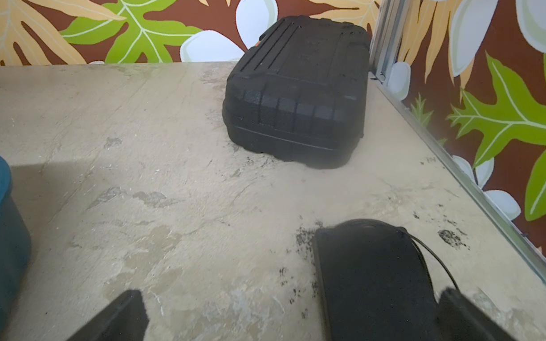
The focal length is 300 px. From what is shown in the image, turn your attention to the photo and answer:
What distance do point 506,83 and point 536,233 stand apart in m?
0.15

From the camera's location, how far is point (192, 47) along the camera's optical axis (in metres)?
0.46

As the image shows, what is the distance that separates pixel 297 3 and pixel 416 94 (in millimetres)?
230

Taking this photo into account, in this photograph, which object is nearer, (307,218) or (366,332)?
(366,332)

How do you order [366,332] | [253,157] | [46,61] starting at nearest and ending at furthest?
[366,332]
[253,157]
[46,61]

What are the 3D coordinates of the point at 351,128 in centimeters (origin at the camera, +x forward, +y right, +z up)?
(26.0, 7.0, 3.5)

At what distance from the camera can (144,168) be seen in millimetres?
290

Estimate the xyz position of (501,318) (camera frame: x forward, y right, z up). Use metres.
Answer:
(0.207, 0.156, -0.093)

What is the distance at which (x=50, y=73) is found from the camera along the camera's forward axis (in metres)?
0.41

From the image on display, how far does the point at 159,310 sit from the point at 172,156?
14.1 cm

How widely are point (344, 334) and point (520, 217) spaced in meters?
0.27

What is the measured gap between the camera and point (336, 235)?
217 mm

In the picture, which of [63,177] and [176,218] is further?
[63,177]

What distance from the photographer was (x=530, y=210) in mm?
303

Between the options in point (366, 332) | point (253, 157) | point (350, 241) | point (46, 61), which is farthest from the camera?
point (46, 61)

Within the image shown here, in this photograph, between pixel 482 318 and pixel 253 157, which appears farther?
pixel 253 157

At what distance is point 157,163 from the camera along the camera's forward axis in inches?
11.67

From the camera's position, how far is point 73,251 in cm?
23.0

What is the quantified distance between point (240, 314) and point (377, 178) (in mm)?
172

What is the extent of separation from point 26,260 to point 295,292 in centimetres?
18.0

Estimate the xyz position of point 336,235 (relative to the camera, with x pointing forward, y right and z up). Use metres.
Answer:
(0.217, 0.046, -0.042)

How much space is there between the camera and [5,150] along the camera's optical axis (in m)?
0.30

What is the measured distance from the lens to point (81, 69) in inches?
16.48
